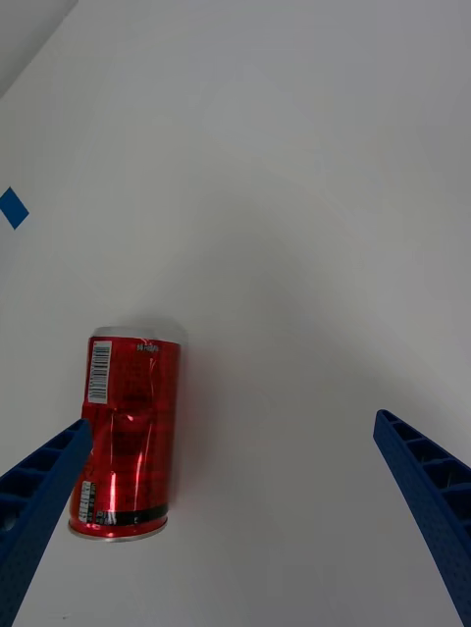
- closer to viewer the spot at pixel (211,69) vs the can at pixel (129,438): the can at pixel (129,438)
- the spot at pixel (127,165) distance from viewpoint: 283 millimeters
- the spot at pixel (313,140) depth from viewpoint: 239 millimeters
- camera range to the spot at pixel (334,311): 216 millimeters
